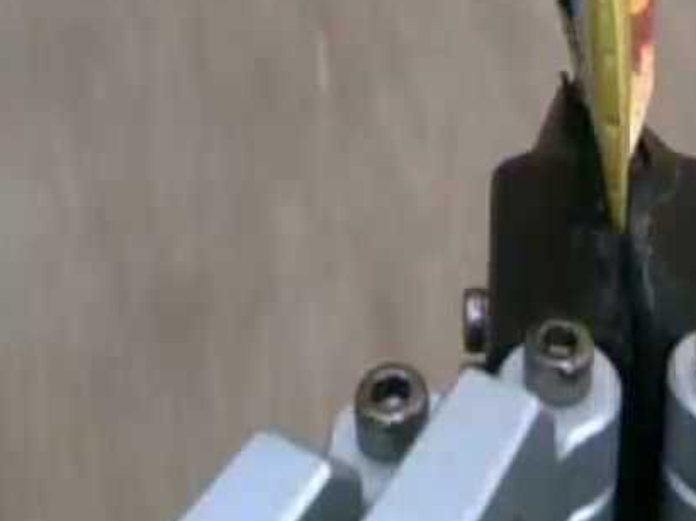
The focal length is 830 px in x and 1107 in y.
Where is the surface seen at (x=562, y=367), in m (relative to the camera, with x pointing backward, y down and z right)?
(-0.091, 0.009, 0.024)

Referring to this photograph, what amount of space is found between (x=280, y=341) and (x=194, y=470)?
2.31 inches

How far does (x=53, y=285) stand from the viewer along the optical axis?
1.234 feet

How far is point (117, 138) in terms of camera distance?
16.10 inches

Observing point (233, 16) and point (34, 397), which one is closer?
point (34, 397)

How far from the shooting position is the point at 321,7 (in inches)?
18.98

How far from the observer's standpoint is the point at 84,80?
41.2 cm

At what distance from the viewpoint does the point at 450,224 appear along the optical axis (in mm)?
465

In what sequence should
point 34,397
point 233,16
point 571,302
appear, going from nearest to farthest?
1. point 571,302
2. point 34,397
3. point 233,16

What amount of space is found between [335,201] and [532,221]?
1.084 feet

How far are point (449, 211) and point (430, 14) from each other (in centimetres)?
10.7

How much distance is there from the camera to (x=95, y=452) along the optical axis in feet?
1.184

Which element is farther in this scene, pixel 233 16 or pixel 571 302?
pixel 233 16

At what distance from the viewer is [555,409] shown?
3.63 inches

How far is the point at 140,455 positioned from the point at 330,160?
0.486ft

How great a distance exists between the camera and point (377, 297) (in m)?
0.432

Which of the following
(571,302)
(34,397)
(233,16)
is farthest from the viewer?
(233,16)

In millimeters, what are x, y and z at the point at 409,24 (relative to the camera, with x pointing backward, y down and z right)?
(-505, -109, 39)

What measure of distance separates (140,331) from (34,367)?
0.133ft

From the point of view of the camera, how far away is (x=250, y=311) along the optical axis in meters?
0.404

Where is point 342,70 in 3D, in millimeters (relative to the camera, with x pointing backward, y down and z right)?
(-473, -81, -2)

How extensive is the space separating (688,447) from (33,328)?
32.1 centimetres
